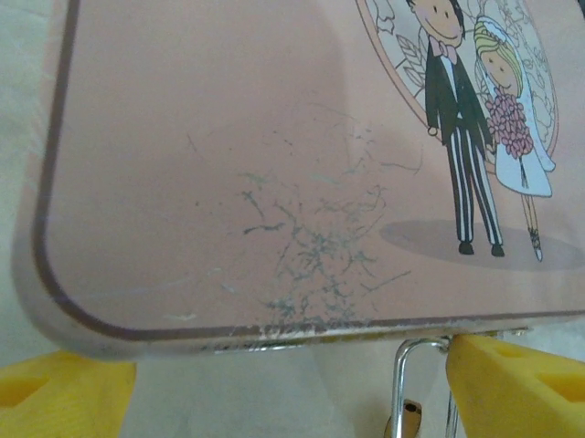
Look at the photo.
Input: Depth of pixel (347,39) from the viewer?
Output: Somewhere near 3.4 inches.
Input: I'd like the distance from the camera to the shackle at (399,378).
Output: That's 7.0 inches.
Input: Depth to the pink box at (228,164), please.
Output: It's about 2.4 inches away.
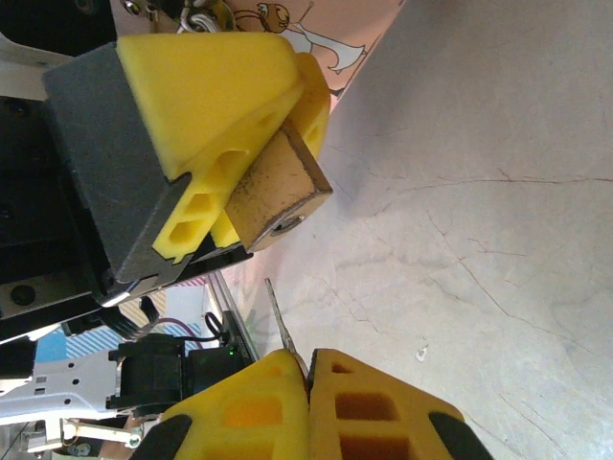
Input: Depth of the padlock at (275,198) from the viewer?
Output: Somewhere near 3.7 inches.
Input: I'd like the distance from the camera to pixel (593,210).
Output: That's 4.6 inches.
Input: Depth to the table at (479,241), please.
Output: It's about 6.1 inches away.
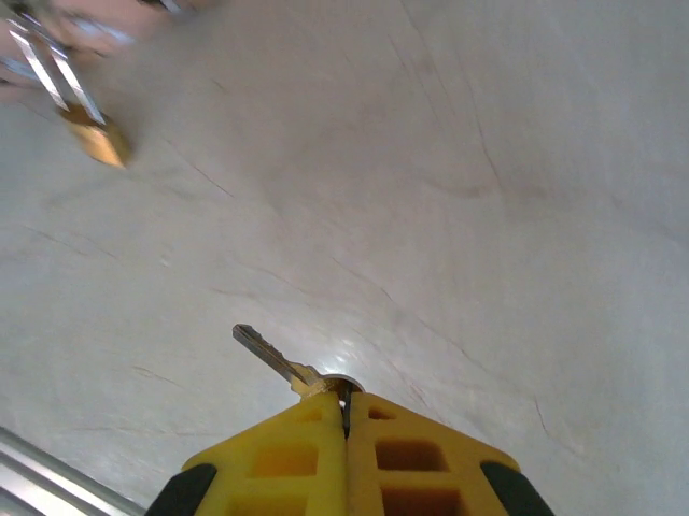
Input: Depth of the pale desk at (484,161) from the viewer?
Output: Somewhere near 6.6 inches.
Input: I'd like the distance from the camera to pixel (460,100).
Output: That's 6.6 inches.
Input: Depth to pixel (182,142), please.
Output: It's about 8.4 inches away.
